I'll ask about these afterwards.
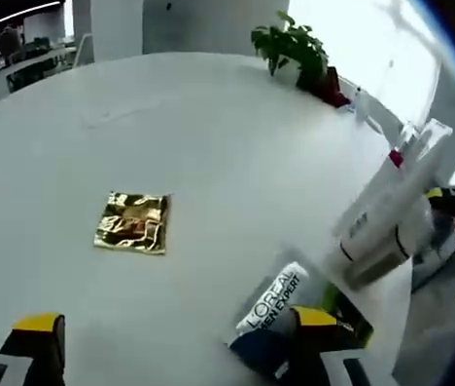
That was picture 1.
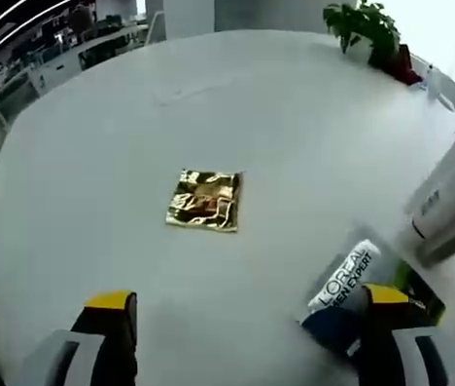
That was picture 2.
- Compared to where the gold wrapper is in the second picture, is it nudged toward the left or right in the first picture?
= left
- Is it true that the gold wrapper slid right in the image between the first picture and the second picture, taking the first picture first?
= yes
